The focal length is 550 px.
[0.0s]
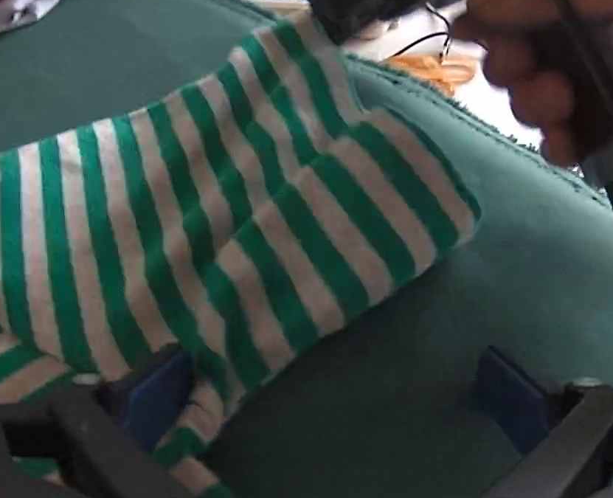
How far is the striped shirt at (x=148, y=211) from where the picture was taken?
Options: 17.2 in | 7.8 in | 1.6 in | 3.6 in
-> 7.8 in
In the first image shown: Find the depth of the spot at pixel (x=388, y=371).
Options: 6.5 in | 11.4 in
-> 6.5 in
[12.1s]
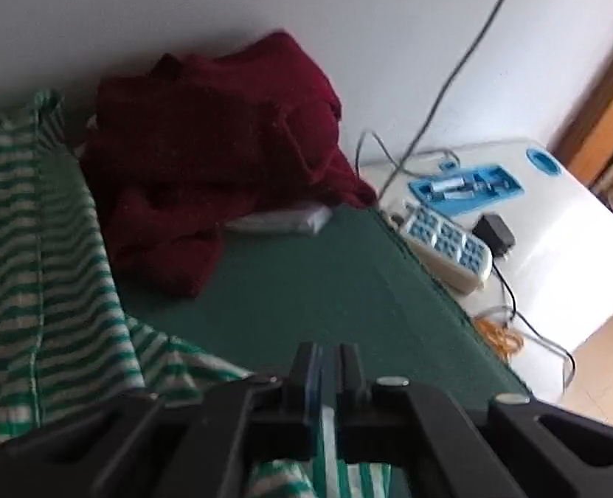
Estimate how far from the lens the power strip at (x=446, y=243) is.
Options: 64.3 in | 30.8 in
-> 30.8 in
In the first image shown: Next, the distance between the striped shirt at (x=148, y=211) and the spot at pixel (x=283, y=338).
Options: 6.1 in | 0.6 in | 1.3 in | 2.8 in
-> 2.8 in
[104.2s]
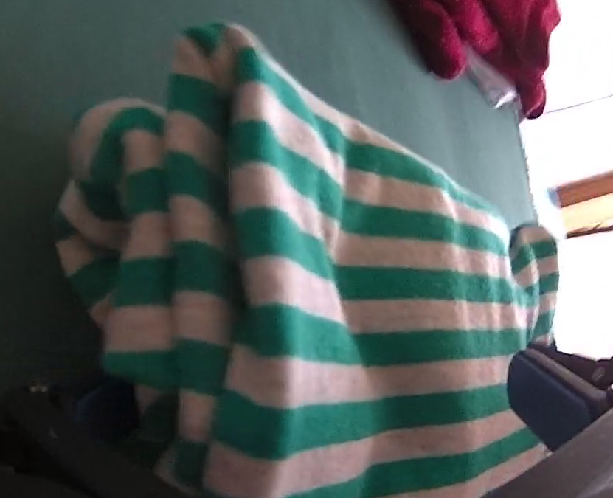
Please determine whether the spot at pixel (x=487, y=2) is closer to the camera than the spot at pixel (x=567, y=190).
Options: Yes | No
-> Yes
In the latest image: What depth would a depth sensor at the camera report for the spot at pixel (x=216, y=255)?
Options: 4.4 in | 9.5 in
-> 4.4 in
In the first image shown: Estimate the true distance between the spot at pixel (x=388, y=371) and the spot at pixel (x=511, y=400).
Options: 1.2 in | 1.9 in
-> 1.9 in
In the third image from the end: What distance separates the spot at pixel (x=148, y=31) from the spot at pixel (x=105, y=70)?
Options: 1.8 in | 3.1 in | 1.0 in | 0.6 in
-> 1.8 in
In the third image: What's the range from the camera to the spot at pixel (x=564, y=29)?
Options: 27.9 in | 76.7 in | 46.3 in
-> 27.9 in
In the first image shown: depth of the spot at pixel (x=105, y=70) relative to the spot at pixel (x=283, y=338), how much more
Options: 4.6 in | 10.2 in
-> 4.6 in
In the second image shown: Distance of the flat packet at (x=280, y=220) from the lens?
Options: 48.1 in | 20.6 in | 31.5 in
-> 20.6 in
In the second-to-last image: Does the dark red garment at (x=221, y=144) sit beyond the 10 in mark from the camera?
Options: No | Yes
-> Yes
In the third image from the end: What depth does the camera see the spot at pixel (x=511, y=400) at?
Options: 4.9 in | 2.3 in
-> 4.9 in
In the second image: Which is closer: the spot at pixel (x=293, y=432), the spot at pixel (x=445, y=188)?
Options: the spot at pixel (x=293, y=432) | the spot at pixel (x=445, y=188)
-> the spot at pixel (x=293, y=432)
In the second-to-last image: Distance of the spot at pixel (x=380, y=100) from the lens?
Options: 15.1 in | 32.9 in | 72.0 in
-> 32.9 in
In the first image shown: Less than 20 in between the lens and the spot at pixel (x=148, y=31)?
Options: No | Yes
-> Yes
